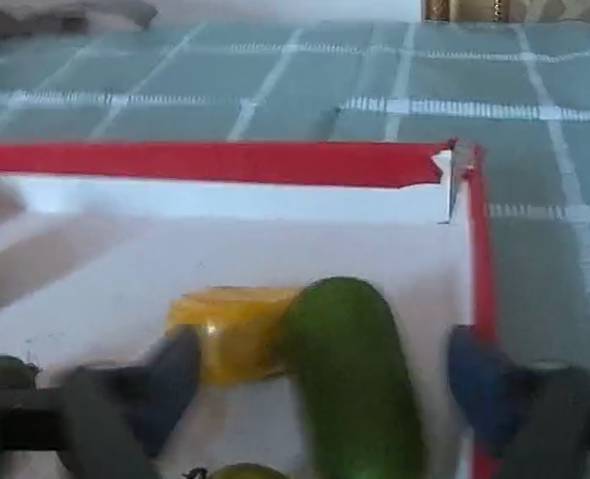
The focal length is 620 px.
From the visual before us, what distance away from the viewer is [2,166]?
0.948 ft

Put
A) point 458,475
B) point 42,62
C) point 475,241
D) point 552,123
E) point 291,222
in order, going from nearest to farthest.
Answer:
point 458,475
point 475,241
point 291,222
point 552,123
point 42,62

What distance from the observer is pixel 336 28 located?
504 millimetres

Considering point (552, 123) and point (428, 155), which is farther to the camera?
point (552, 123)

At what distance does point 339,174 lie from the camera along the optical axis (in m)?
0.255

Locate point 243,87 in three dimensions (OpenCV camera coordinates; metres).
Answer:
(-0.034, -0.100, 0.406)

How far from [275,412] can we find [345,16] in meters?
0.570

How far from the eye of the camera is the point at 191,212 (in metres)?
0.272

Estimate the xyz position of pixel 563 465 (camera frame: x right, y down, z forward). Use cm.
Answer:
(3.1, 2.7, 6.6)

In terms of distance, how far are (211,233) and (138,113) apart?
0.527 ft

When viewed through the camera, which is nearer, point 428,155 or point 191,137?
point 428,155

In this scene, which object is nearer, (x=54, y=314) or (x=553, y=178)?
(x=54, y=314)

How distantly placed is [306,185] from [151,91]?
0.201 meters

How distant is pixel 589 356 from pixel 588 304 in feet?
0.089

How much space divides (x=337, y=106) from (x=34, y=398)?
309mm

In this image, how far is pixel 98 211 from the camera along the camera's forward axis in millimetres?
282

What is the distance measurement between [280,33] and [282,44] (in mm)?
27

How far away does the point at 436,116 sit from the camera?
1.141 ft

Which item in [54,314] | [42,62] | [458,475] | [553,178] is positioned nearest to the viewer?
[458,475]

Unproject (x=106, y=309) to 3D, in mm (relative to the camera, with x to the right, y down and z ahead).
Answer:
(-71, 27, 229)

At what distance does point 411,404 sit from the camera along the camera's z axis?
6.10 inches

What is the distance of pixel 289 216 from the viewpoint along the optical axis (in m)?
0.263

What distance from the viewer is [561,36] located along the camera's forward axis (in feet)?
1.495
